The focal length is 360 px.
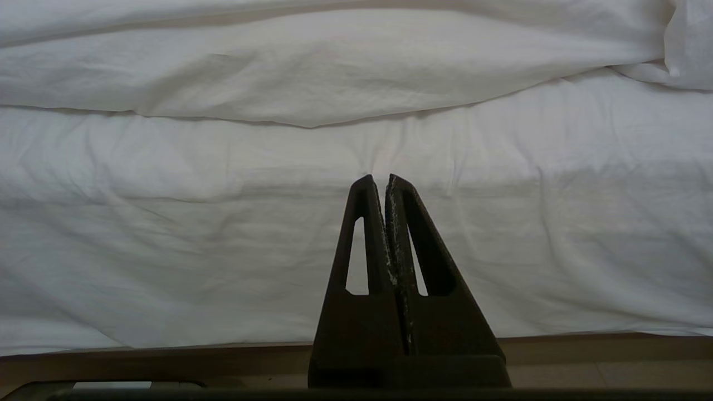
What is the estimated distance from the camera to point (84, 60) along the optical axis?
289 millimetres

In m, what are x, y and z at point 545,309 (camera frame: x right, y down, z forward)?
(0.207, 0.118, 0.391)

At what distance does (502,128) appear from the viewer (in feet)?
1.040

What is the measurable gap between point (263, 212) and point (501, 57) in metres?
0.248

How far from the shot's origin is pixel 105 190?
1.032 ft

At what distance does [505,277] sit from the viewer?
14.25 inches

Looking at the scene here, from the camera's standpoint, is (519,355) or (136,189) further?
(519,355)

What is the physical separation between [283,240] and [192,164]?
0.105 m

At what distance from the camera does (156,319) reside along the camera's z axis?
40.6 cm

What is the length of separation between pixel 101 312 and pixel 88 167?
0.178 meters

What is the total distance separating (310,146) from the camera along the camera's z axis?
310mm

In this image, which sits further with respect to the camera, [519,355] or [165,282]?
[519,355]

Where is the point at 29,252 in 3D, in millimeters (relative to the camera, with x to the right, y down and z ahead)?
(-321, 49, 349)

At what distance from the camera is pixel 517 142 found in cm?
31.4

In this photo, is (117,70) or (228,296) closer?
(117,70)

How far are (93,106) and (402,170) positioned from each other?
28.0cm

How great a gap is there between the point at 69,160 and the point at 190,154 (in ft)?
0.354

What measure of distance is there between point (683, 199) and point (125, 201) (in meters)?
0.498

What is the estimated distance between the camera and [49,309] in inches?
15.57

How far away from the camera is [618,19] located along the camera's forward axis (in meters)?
0.306

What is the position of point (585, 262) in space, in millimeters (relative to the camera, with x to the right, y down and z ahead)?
(225, 59, 350)

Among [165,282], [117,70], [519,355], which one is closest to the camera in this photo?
[117,70]

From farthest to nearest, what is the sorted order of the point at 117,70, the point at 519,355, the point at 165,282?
the point at 519,355, the point at 165,282, the point at 117,70
